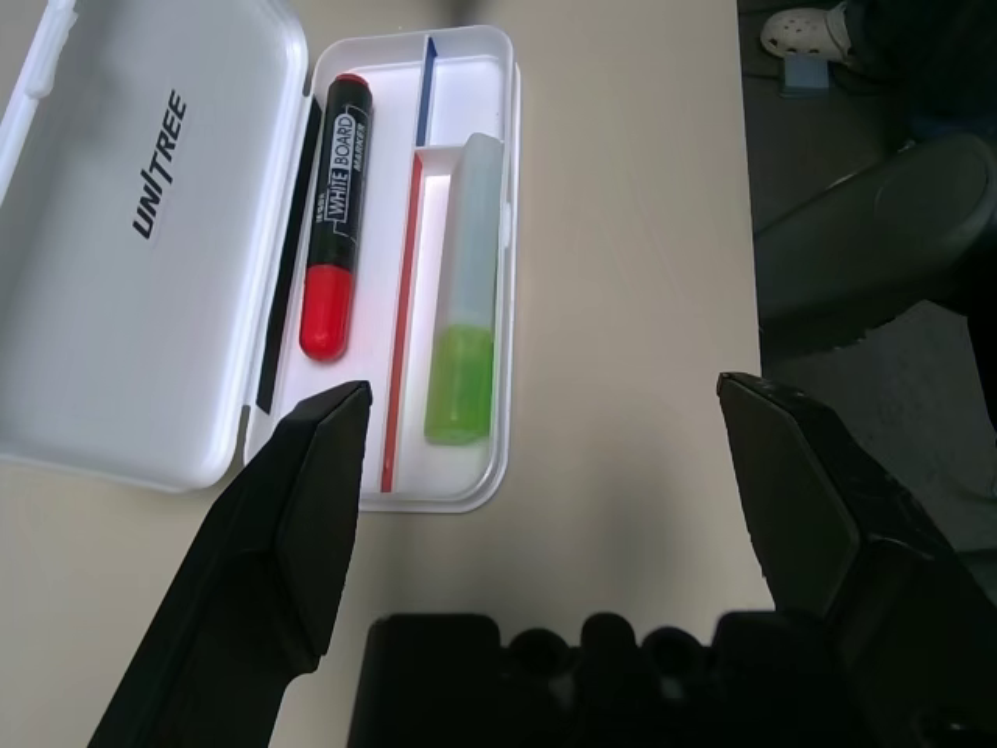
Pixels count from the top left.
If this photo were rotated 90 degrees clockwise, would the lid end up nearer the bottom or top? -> top
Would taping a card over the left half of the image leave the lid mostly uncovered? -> no
